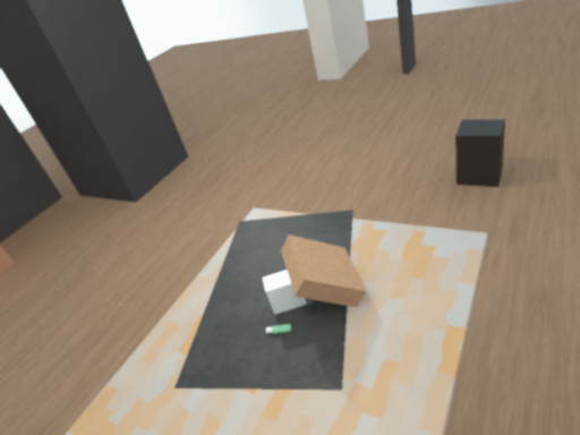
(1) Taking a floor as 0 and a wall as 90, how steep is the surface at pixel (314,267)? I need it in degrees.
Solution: 37 deg
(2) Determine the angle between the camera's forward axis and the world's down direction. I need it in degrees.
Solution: 55 deg
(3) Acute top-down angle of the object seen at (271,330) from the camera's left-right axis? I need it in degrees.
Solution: 1 deg
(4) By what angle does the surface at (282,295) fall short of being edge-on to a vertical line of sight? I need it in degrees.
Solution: 0 deg
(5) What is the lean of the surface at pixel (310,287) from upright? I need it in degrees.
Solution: 1 deg
